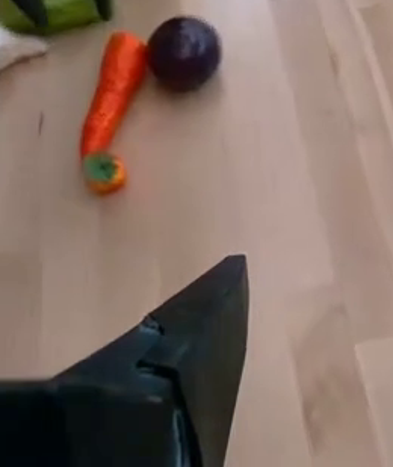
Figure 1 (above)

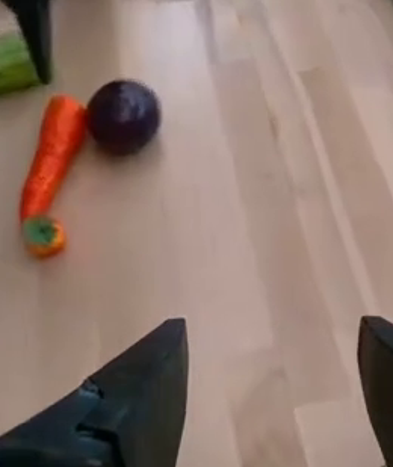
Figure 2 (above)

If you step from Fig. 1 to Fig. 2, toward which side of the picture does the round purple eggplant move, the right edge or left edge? left edge
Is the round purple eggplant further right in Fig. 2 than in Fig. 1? no
